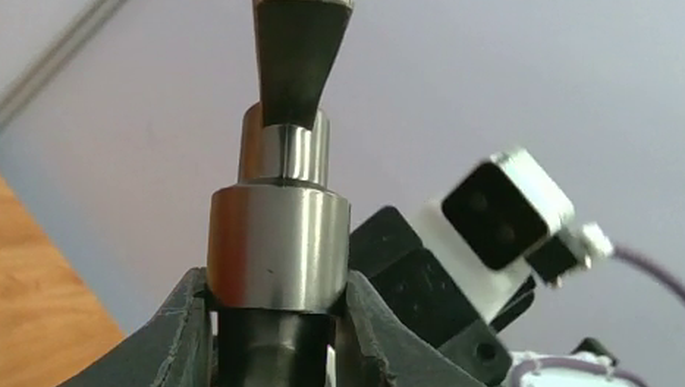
Pixel 187,106 sits deeper in the scene than pixel 207,376, by 0.797 m.
Pixel 72,25 sits deeper in the scene than pixel 6,244, by 0.158 m.
Measured from the camera, pixel 541,118 is 0.868 m away.
In camera coordinates, pixel 342,137 has a depth of 0.896 m.
Measured from the camera, pixel 167,107 is 0.928 m away.
The direct distance between pixel 72,25 and pixel 187,106 works out to 0.220 m.
As the crow flies, pixel 6,244 to pixel 207,376 is 0.763 m.
